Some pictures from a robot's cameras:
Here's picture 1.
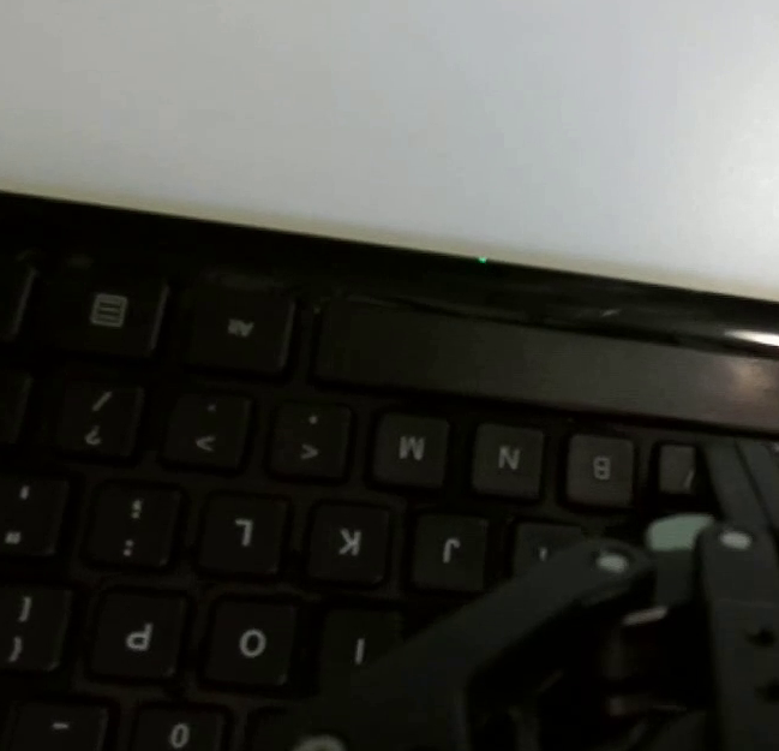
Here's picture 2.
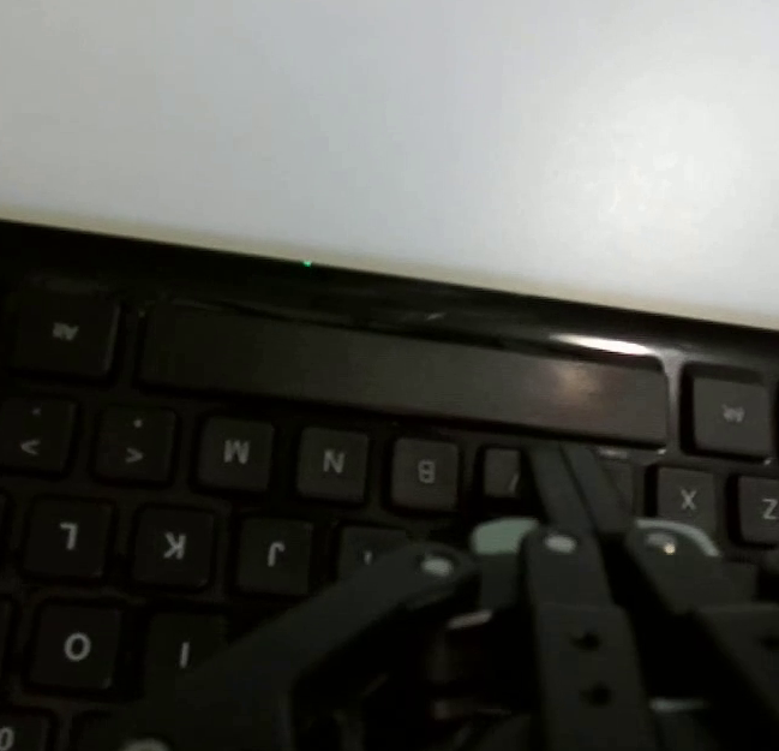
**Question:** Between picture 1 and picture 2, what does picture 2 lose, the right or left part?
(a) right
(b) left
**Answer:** b

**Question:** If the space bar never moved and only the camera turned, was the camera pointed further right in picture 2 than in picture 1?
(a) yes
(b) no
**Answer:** a

